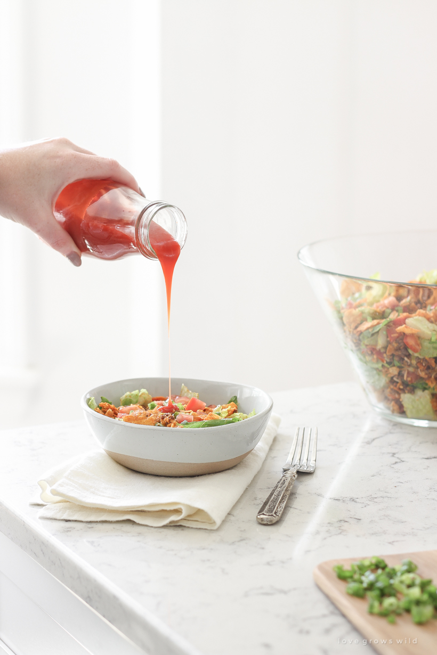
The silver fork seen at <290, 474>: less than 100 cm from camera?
Yes
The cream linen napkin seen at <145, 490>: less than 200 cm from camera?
Yes
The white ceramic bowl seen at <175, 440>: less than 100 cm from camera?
Yes
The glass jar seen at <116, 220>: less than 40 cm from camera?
No
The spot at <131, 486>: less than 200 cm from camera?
Yes
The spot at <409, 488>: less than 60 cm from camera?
No
